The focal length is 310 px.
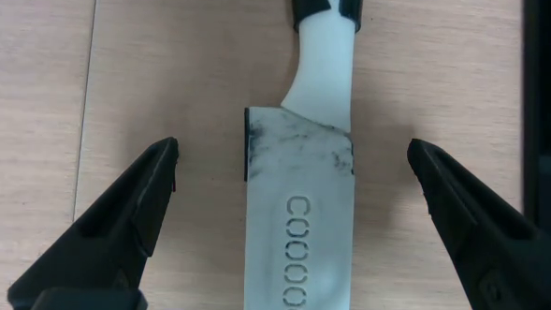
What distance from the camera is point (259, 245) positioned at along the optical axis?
12.5cm

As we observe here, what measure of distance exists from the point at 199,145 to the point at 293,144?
47 mm

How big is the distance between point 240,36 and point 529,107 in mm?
145

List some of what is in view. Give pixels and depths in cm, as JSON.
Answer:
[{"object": "white-and-black handle", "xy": [326, 37], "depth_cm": 13.3}, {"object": "speckled blade", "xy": [298, 219], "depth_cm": 12.4}]

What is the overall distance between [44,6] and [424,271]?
225 mm

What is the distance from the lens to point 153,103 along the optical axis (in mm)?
146

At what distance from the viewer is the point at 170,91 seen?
14.7 cm

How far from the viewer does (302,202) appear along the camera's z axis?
0.124m

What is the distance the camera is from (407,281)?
0.482 ft

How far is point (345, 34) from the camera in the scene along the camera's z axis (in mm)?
134

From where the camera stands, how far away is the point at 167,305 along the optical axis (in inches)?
5.43

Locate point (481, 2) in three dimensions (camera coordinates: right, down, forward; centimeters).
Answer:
(10.3, -7.7, 15.3)

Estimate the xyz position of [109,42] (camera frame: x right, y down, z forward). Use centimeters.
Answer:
(-8.1, -5.5, 14.8)

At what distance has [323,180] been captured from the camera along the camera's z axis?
12.5cm

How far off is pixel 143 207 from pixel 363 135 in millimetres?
105
